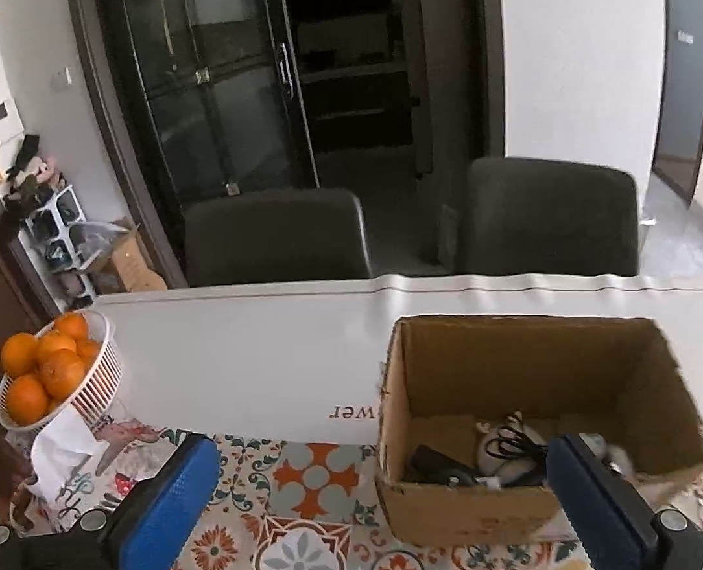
Q1. Can you tell how far the point at [692, 141] is from the camera? Answer in a sentence.
A1. The photo places the point at [692, 141] at a depth of 99 in.

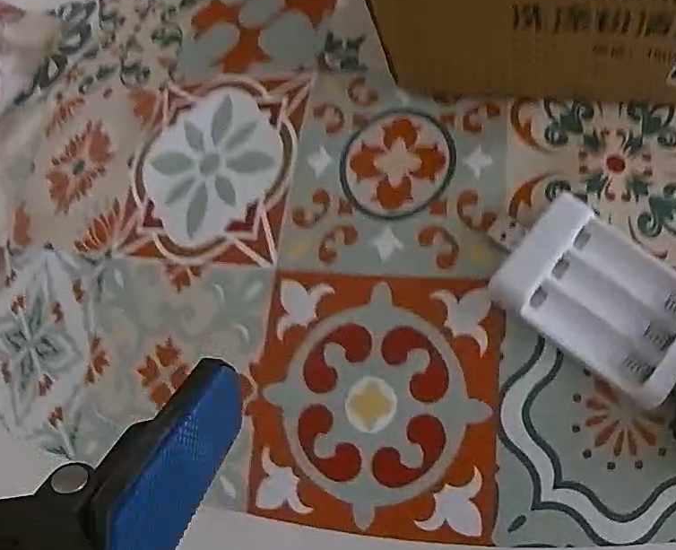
Q2. Can you tell how far the point at [629, 342] is from the camera? Answer in a sentence.
A2. The photo places the point at [629, 342] at a depth of 7 in.

